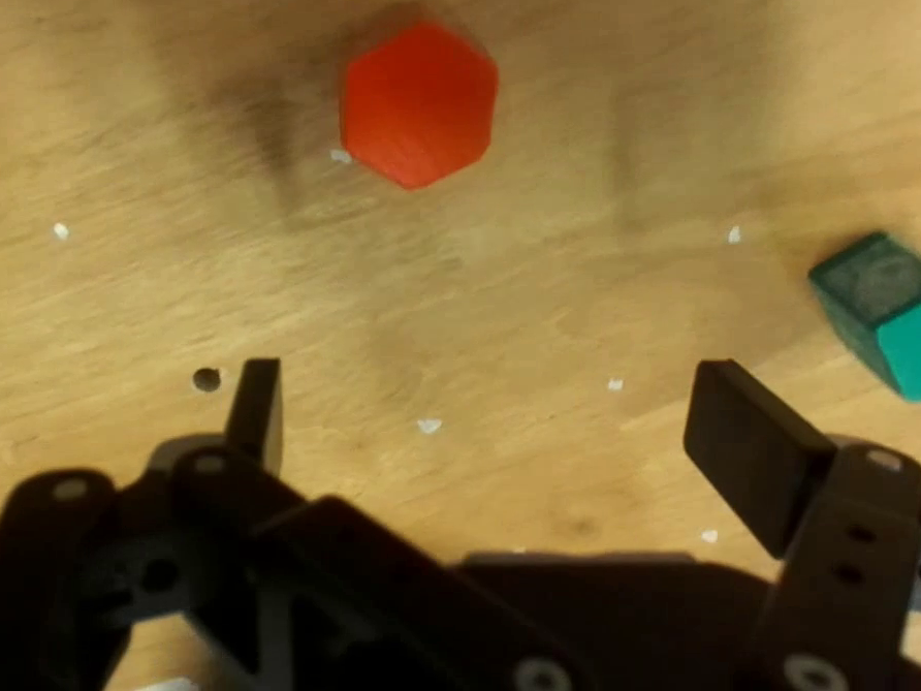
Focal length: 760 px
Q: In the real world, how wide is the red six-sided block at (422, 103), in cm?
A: Around 4 centimeters.
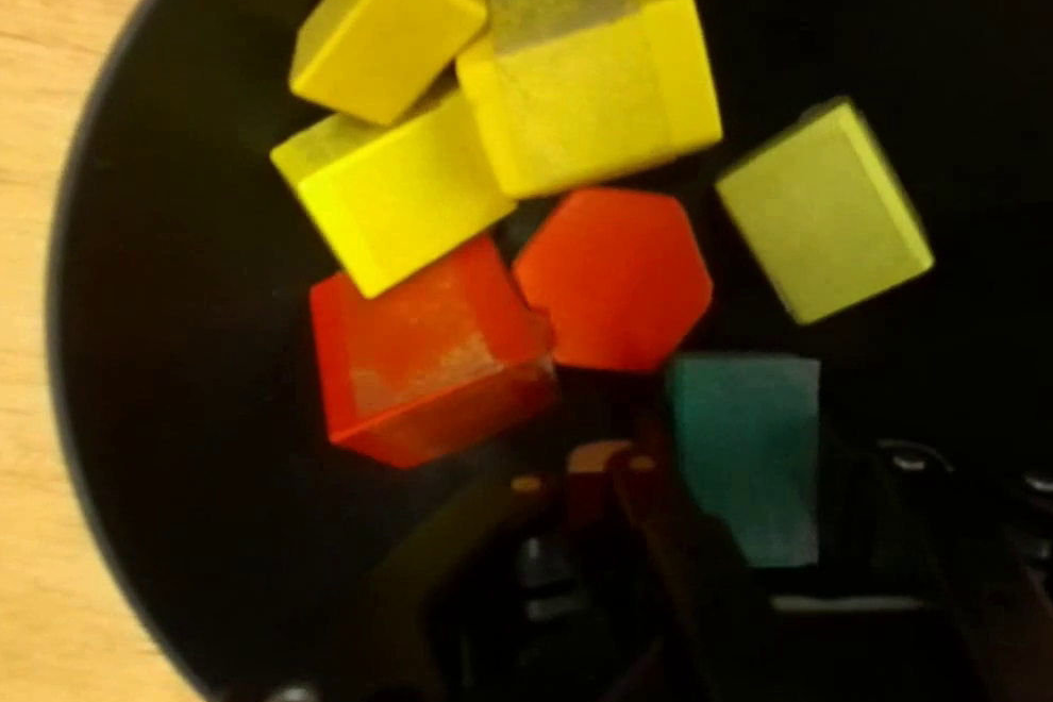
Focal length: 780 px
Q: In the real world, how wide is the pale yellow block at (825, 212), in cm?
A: Around 3 centimeters.
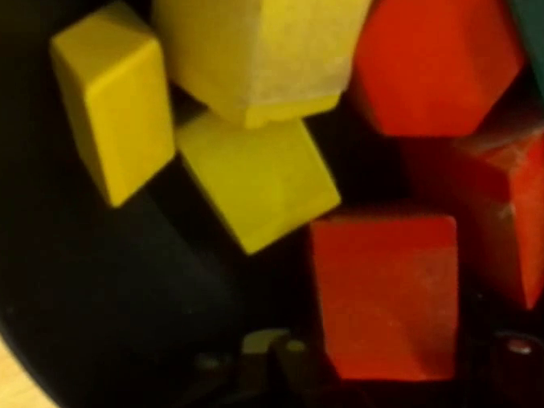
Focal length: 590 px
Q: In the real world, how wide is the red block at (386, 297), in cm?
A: Around 3 centimeters.
